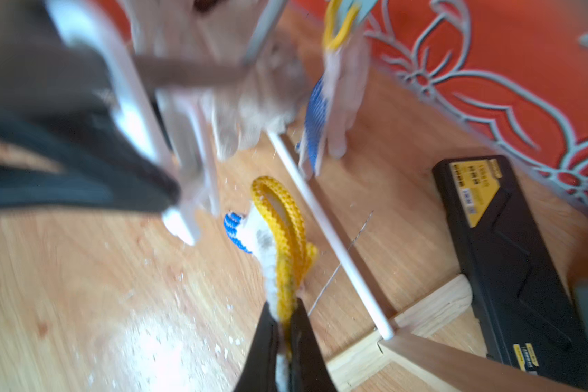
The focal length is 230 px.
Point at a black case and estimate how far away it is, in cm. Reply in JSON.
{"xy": [522, 304], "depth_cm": 24.6}
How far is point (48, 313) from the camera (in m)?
0.297
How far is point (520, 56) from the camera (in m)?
0.277
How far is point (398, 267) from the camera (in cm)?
28.9
